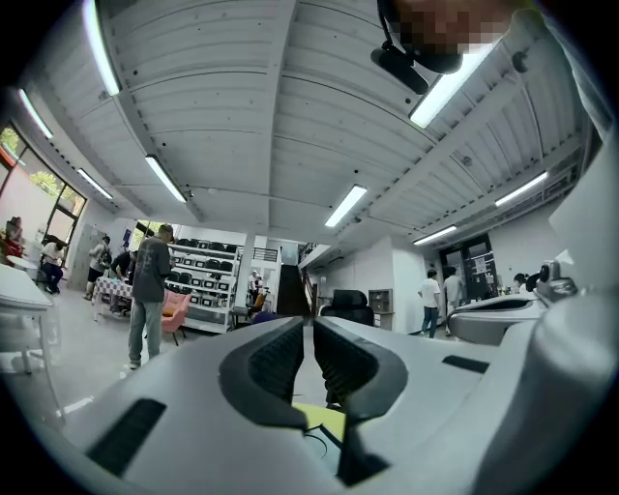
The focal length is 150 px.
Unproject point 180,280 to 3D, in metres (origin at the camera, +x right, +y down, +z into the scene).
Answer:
(-2.713, 0.711, 2.443)

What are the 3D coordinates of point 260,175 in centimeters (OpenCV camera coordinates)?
(-76.1, -111.5, 207.7)

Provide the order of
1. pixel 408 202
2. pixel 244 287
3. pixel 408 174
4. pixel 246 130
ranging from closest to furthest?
pixel 246 130, pixel 408 174, pixel 408 202, pixel 244 287

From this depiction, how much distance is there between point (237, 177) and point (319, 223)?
2064mm

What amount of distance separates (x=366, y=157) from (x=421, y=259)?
11.945 feet

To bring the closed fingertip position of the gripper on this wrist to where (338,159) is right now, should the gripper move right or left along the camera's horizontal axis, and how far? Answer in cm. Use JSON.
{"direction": "right", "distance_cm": 37.9}

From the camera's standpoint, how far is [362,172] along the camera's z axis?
1.918 meters

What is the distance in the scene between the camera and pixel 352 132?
1372 millimetres

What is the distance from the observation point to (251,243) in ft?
11.374

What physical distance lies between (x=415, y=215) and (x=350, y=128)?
95.01 inches

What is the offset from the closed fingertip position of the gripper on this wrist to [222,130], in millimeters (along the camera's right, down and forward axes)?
(-1047, -1460, 1210)

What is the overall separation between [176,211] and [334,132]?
3.947 m

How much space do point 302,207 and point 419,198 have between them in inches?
88.58

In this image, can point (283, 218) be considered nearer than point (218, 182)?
No

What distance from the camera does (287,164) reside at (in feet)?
6.195

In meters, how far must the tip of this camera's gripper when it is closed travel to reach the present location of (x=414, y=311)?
4.479

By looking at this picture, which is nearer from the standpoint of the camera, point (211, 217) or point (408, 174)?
point (408, 174)

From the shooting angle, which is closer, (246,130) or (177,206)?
(246,130)

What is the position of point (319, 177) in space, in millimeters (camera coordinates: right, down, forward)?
(151, -1058, 2087)

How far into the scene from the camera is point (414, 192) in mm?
2139

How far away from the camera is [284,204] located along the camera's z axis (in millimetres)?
2818

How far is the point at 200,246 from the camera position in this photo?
110.01 inches

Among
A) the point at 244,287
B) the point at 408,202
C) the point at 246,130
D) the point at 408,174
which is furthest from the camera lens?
the point at 244,287

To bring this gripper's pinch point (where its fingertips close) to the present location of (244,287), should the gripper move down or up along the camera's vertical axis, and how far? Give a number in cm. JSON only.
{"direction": "down", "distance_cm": 87.0}

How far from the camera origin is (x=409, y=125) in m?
1.132

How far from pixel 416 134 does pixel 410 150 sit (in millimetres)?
229

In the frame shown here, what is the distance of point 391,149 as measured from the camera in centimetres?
148.2
